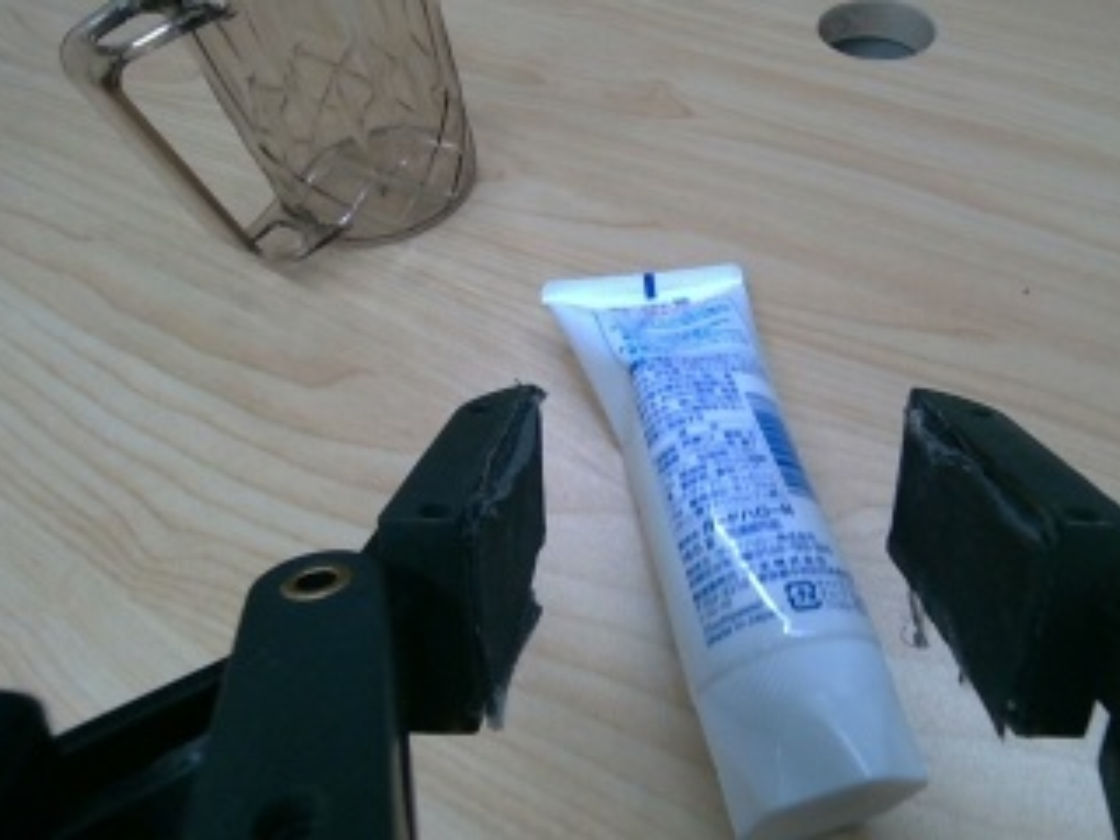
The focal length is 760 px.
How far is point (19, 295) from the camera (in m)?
0.26
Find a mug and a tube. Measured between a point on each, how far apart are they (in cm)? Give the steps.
Mug: pixel (330, 117), depth: about 22.0 cm
Tube: pixel (726, 509), depth: about 15.7 cm
Offset in the image plane: about 15.2 cm
Depth offset = 22.0 - 15.7 = 6.3 cm
Total distance = sqrt(offset in the image plane^2 + depth offset^2) = sqrt(15.2^2 + 6.3^2) = 16.5 cm
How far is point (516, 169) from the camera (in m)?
0.28
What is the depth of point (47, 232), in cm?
27.7
